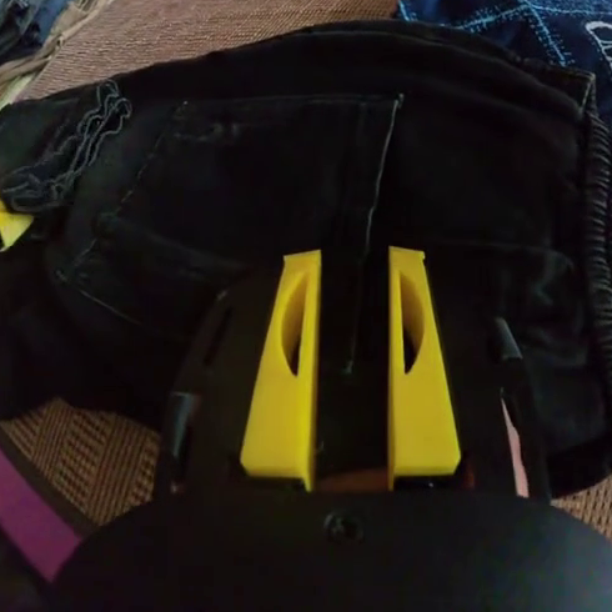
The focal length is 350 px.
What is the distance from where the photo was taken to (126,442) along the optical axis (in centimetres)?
21.4

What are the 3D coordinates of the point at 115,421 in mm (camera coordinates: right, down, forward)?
(-130, 81, 221)

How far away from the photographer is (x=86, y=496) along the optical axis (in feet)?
0.676

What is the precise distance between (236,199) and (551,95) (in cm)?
20.2

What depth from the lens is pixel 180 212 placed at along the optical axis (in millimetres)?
217

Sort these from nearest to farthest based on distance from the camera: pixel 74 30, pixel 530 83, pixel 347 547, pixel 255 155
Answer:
1. pixel 347 547
2. pixel 530 83
3. pixel 255 155
4. pixel 74 30

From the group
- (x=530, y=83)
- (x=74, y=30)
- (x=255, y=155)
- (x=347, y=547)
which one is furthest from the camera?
(x=74, y=30)

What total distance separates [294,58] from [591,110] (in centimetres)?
21.1

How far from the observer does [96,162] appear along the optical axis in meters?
0.257

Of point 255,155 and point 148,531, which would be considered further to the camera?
point 255,155

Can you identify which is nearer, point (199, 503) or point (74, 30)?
point (199, 503)

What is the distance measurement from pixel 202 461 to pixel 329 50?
25.7cm

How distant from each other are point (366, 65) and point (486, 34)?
0.106m

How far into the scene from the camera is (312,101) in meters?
0.211

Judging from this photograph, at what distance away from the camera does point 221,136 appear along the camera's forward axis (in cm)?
23.0

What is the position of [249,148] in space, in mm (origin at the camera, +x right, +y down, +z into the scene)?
(-40, -103, 218)

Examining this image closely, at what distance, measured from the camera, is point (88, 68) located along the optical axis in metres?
0.398

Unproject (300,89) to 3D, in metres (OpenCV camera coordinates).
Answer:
(-0.008, -0.154, 0.223)

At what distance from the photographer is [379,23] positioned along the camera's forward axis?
0.657 ft

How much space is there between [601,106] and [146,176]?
33.5 centimetres

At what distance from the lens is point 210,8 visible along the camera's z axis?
1.239 ft

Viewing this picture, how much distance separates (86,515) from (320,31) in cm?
38.5

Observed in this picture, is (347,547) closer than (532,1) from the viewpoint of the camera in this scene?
Yes
